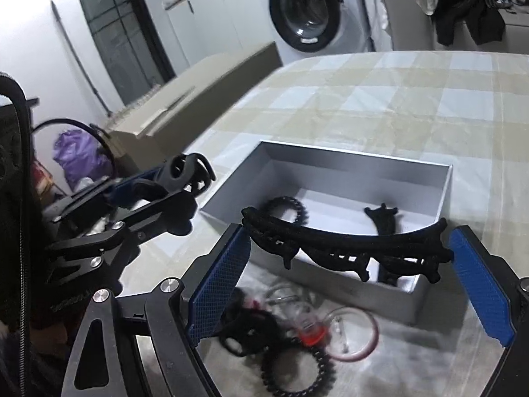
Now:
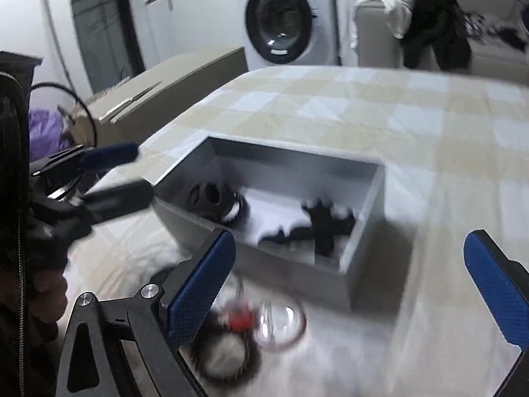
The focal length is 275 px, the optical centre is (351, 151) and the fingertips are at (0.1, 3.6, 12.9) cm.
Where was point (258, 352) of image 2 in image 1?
[332, 365]
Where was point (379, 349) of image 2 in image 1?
[450, 356]
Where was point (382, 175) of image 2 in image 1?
[448, 176]
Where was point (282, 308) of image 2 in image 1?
[354, 321]
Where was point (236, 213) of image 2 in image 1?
[294, 220]
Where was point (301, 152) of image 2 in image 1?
[360, 154]
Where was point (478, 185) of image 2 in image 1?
out of view
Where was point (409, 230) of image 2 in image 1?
[474, 224]
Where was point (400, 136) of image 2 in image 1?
[452, 123]
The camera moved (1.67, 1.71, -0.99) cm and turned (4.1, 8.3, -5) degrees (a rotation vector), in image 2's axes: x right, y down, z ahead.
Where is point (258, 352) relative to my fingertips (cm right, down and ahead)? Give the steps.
Match in image 1: (332, 365)
Lens distortion: too large to triangulate
Estimated depth ≈ 14.3 cm
Right of the camera ≈ -6.4 cm
Down from the camera ≈ 13.7 cm
From the fingertips = (right, down, depth) − fingertips = (-6.4, 13.7, 14.3) − (0.1, 3.6, 12.9) = (-6.5, 10.1, 1.4) cm
Between the fingers? no
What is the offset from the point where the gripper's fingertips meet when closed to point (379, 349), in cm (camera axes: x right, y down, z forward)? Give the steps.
Match in image 1: (450, 356)
Lens distortion: too large to triangulate
Estimated depth ≈ 14.6 cm
Right of the camera ≈ 1.8 cm
Down from the camera ≈ 13.0 cm
From the fingertips = (right, down, depth) − fingertips = (1.8, 13.0, 14.6) − (0.1, 3.6, 12.9) = (1.7, 9.4, 1.7) cm
Between the fingers? no
